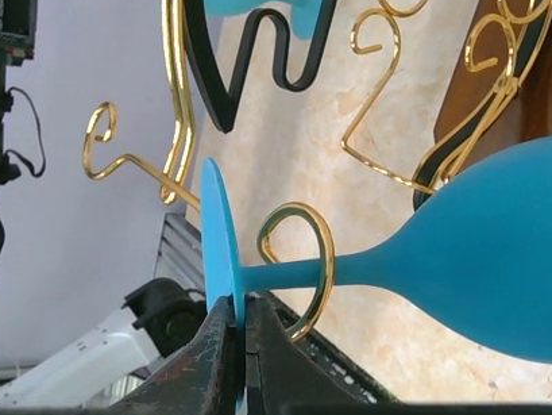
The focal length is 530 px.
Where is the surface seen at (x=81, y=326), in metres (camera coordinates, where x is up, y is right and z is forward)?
(-0.209, -0.342, 0.911)

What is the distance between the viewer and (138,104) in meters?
0.842

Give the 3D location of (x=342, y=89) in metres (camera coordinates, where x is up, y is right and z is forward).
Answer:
(0.124, 0.070, 0.566)

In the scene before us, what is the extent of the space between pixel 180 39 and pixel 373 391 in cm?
39.5

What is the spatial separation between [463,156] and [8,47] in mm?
348

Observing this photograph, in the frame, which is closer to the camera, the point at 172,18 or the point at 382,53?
the point at 172,18

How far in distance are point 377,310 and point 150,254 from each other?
0.539 meters

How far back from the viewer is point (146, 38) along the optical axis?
817 mm

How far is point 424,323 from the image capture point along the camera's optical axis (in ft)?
1.507

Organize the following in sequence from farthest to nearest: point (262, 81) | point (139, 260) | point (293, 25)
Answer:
point (139, 260)
point (262, 81)
point (293, 25)

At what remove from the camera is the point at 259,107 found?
700mm

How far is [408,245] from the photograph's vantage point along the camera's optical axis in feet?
0.507

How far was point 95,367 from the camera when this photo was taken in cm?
56.7

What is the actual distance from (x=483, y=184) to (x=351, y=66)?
428mm

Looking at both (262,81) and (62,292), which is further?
(62,292)

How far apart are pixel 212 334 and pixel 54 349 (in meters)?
0.901

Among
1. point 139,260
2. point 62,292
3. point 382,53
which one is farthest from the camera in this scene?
point 139,260

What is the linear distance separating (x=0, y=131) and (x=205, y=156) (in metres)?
0.381

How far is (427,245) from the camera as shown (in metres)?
0.151

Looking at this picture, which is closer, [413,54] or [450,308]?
[450,308]

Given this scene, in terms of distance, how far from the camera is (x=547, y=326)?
0.141 meters

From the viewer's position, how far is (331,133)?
1.892 ft

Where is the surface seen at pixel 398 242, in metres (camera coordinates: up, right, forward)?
(-0.010, 0.036, 0.157)
